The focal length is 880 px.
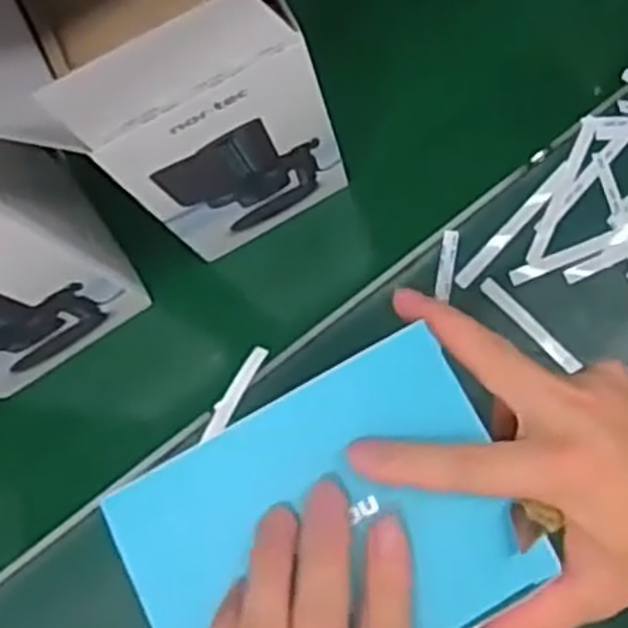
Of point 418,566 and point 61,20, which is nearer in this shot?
point 418,566

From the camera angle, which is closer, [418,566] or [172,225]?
[418,566]

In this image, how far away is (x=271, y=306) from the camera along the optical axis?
0.749m

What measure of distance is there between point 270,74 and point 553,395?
0.208 meters

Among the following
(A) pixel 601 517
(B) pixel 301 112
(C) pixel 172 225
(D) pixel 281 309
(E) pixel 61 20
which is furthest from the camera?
(D) pixel 281 309

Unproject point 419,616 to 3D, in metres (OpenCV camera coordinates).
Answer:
(0.042, 0.113, 0.351)

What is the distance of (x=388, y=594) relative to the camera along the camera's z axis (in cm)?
34.7

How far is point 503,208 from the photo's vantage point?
61.0 cm

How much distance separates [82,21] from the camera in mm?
435

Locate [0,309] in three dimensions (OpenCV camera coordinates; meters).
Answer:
(-0.168, -0.006, 0.518)

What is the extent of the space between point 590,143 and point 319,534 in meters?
0.380

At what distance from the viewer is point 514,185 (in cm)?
61.7

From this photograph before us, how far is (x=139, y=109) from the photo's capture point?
405 mm

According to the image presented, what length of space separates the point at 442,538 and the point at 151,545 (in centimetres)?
11.4

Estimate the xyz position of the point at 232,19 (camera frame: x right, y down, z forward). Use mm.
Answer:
(-35, -126, 368)

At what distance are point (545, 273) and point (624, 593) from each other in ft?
0.925

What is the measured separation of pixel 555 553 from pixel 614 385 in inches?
2.83

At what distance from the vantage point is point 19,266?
1.598 ft

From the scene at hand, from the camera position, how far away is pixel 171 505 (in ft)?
1.237

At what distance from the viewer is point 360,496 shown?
368 mm

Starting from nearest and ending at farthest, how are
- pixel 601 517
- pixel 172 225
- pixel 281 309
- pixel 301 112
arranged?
pixel 601 517
pixel 301 112
pixel 172 225
pixel 281 309

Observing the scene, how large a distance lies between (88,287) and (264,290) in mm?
197

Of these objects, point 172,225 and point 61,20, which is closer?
point 61,20
